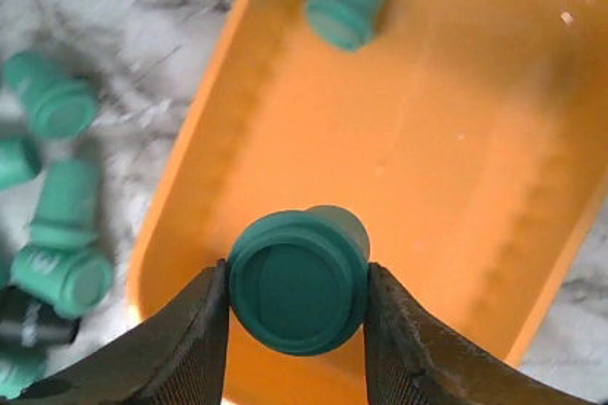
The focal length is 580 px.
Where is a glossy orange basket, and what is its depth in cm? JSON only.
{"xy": [473, 134], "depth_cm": 28.4}
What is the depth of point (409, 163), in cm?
29.0
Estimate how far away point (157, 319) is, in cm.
10.4
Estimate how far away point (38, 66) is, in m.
0.291
